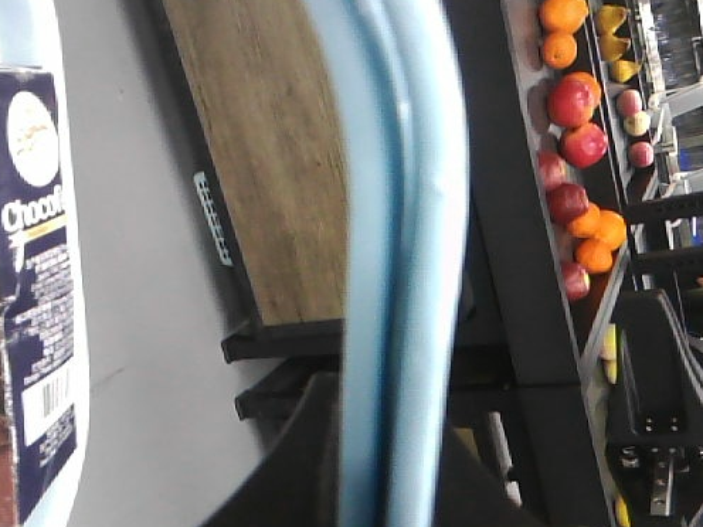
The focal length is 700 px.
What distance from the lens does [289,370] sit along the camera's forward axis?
4.873ft

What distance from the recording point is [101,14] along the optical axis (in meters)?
1.308

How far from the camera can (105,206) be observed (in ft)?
4.145

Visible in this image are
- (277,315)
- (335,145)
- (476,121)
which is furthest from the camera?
(277,315)

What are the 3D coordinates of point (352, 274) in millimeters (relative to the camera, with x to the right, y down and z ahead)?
(0, 1, 76)

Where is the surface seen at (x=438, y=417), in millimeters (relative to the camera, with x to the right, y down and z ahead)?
(10, 18, 84)

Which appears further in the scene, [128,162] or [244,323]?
[244,323]

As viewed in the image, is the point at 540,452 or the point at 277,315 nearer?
the point at 540,452

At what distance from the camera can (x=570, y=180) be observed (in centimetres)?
146.8

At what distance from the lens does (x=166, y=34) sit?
52.05 inches

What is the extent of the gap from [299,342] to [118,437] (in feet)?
1.200

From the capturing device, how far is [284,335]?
4.599 ft

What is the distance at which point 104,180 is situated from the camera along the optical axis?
127.0 cm

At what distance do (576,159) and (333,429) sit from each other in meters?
1.432

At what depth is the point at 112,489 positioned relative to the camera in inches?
47.62

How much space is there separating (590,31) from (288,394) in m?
1.023

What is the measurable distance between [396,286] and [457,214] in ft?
0.033

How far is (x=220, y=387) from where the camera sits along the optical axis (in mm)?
1454

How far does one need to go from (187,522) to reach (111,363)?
345 mm

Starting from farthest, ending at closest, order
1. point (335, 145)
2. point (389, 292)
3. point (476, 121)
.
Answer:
1. point (335, 145)
2. point (476, 121)
3. point (389, 292)

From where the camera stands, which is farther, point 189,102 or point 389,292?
point 189,102

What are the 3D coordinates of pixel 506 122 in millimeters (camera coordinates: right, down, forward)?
(222, -202, 993)

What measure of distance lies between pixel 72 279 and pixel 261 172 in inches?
44.08
